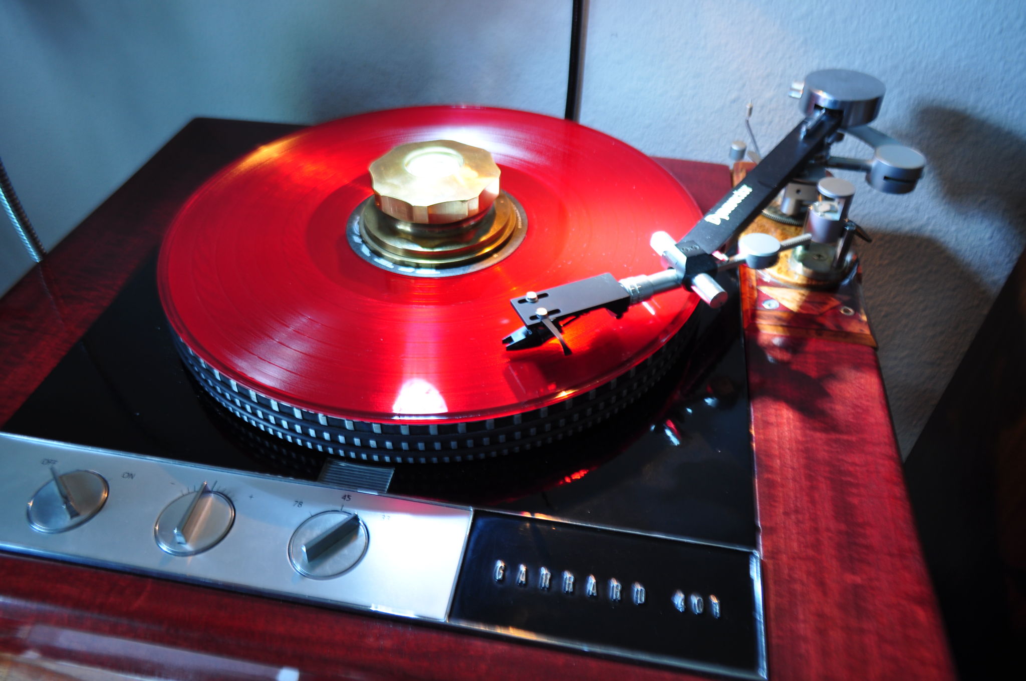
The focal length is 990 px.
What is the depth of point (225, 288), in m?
0.53
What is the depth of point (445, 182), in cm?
55.1
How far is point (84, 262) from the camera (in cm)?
60.1
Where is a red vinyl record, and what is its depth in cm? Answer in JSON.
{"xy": [404, 324], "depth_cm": 50.7}
